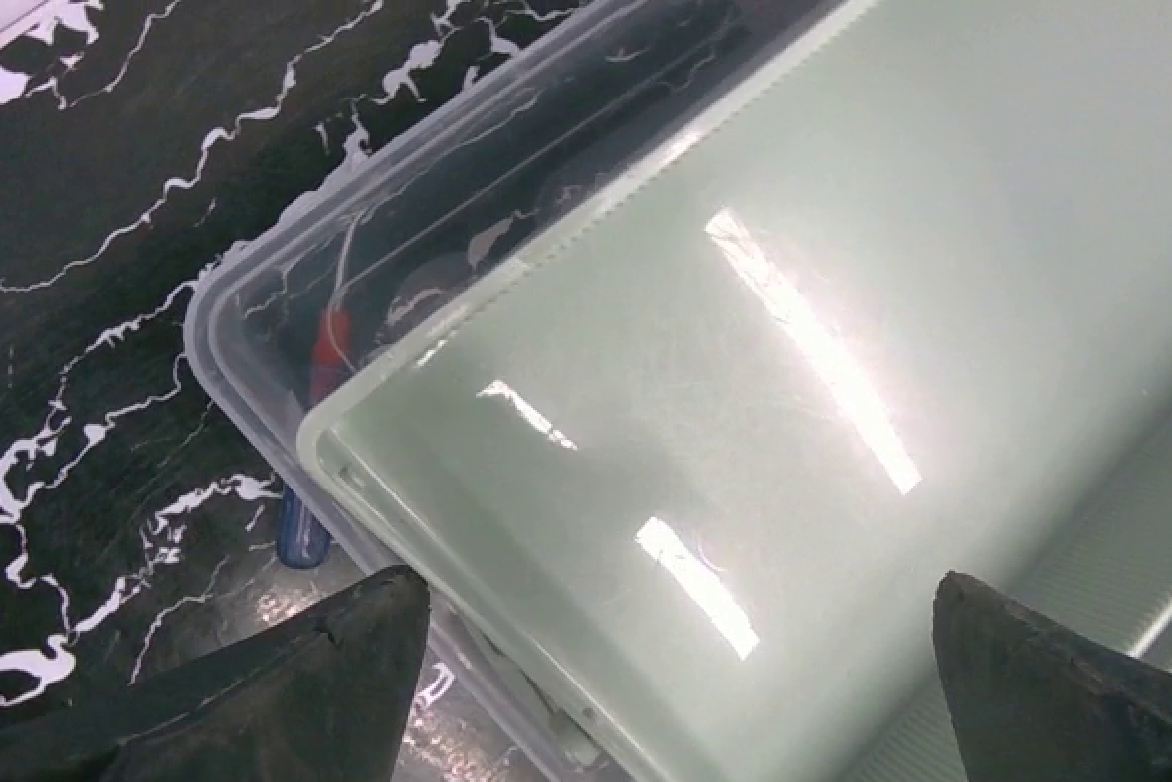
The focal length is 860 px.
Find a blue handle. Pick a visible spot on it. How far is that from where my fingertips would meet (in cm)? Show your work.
Where the fingertips would meet: pixel (677, 588), depth ~ 14.9 cm
Blue handle: pixel (305, 546), depth ~ 35.3 cm
Forward = object depth - fingertip depth = 35.3 - 14.9 = 20.4 cm
Right of the fingertips ~ -15.7 cm
Down from the fingertips ~ 0.7 cm
Distance = sqrt(forward**2 + right**2 + down**2) = sqrt(20.4**2 + (-15.7)**2 + 0.7**2) = 25.8 cm
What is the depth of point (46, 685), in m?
0.33
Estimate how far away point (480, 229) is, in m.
0.36
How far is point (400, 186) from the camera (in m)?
0.34
